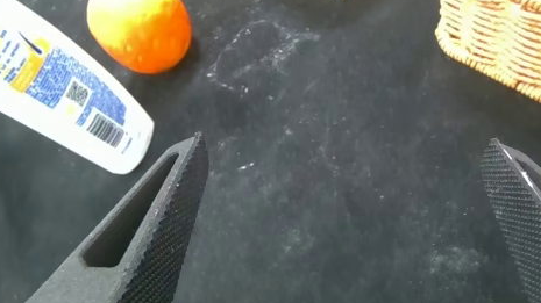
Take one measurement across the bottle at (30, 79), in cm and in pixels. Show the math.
Actual size ~ 5.9 cm
Opposite edges: (7, 114), (61, 33)
Size in pixels = sqrt((61 - 7)**2 + (114 - 33)**2) = 97 px
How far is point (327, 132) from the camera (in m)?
0.246
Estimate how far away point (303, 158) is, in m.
0.242
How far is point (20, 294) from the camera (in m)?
0.265
